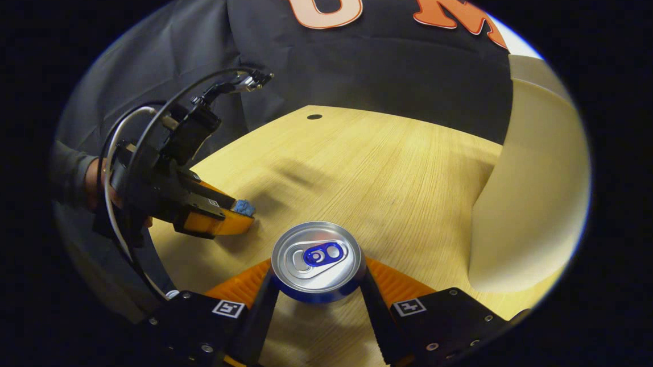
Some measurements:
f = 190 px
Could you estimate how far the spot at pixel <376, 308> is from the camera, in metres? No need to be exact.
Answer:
0.08 m or so.
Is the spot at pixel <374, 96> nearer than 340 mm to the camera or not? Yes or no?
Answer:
no
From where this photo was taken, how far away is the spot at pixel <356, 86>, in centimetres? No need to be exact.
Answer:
Approximately 48 cm.
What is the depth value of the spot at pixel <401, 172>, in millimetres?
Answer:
The camera is 290 mm from the spot at pixel <401, 172>.
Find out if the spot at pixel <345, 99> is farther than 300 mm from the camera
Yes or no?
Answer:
yes
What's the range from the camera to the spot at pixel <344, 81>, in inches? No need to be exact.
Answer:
The camera is 19 in from the spot at pixel <344, 81>.
